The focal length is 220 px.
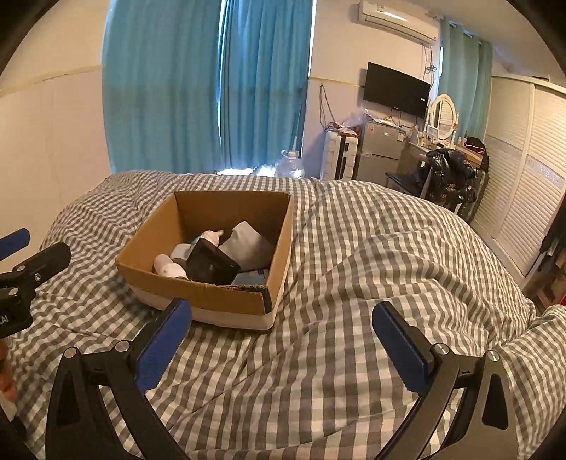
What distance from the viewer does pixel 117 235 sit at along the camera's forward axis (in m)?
0.353

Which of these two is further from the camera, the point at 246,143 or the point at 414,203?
the point at 246,143

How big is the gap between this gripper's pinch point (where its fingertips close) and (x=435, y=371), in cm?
9.5

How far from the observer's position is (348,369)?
0.154 m

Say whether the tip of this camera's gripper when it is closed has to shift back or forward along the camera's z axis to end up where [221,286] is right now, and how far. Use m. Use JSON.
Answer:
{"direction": "forward", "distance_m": 0.077}

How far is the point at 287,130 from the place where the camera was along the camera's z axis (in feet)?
7.151

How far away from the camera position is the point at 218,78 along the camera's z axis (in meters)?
1.813

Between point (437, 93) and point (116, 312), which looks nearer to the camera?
point (116, 312)

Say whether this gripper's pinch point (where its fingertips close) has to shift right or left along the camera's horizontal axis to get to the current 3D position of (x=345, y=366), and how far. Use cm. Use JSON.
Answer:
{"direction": "right", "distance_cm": 5.2}

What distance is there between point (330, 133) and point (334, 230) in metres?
1.653

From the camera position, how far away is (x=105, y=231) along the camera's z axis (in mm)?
347

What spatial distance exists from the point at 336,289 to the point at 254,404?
0.554ft

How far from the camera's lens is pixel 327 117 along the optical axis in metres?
1.986

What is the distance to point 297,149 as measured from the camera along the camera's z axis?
7.384 feet

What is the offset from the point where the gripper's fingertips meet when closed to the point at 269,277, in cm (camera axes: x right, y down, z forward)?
(-1.5, 0.2, 8.1)

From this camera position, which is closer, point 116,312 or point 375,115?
point 116,312

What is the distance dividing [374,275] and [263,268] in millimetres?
167

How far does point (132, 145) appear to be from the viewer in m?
0.939

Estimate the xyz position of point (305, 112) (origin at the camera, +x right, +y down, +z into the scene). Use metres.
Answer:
(0.234, -1.294, 1.991)

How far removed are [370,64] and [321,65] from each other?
500mm

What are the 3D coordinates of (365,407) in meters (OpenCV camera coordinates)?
(0.063, 0.131, 0.121)

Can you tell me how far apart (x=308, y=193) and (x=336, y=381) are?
17.75 inches

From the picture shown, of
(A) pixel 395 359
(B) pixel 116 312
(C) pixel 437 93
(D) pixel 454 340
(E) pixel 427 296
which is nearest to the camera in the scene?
(A) pixel 395 359

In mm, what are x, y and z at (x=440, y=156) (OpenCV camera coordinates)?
(1024, -527, 1075)

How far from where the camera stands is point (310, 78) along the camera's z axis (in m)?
1.771

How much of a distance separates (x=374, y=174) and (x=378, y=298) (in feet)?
6.343

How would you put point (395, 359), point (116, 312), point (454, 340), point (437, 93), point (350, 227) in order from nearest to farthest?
point (395, 359) → point (454, 340) → point (116, 312) → point (350, 227) → point (437, 93)
